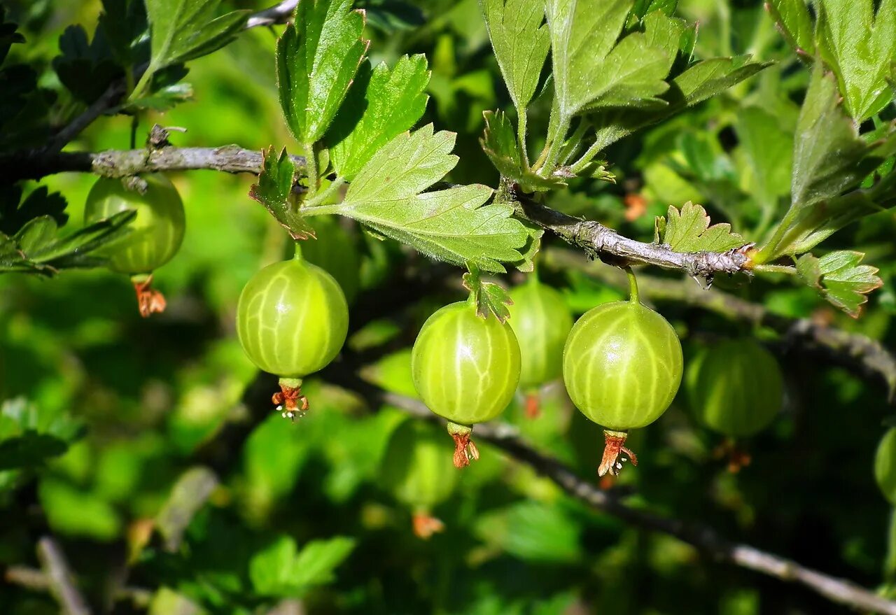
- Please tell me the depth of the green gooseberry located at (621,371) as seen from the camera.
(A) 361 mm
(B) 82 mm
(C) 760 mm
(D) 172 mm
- (D) 172 mm
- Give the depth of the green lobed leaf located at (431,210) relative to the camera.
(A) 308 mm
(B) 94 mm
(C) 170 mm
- (C) 170 mm
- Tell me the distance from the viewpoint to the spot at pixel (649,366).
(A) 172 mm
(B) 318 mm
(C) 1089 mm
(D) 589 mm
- (A) 172 mm
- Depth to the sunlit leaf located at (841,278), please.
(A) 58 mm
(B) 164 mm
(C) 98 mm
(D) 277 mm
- (B) 164 mm
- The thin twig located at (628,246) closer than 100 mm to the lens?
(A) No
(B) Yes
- (A) No
